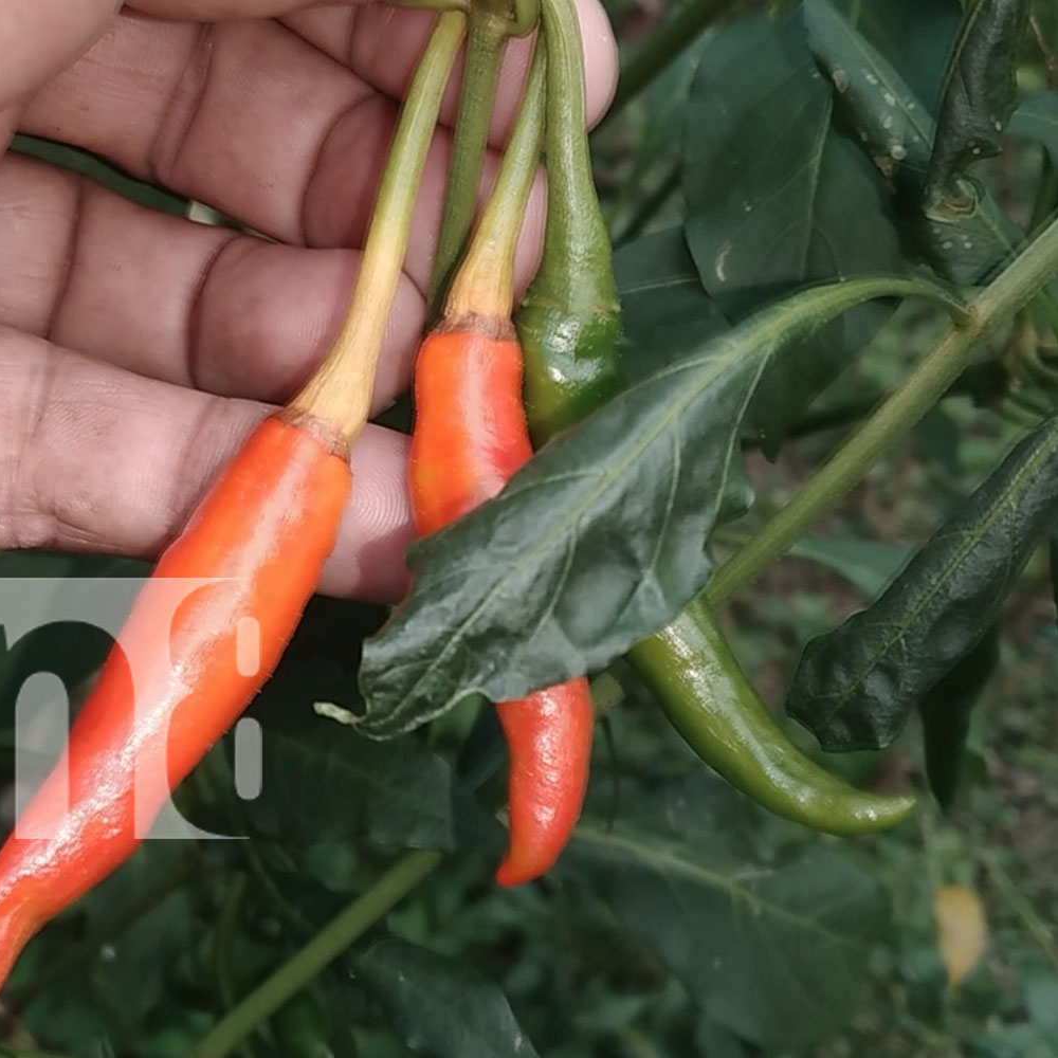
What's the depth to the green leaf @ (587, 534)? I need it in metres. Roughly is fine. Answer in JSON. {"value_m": 0.20}
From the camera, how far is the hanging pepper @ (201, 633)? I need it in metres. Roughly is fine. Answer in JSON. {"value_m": 0.22}
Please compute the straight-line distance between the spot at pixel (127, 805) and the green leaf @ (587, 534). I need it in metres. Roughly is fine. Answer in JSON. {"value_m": 0.05}
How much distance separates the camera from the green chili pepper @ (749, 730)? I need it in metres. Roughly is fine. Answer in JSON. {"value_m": 0.22}
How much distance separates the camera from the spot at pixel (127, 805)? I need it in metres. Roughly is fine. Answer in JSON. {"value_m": 0.22}
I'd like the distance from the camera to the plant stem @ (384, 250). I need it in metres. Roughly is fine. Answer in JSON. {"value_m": 0.23}
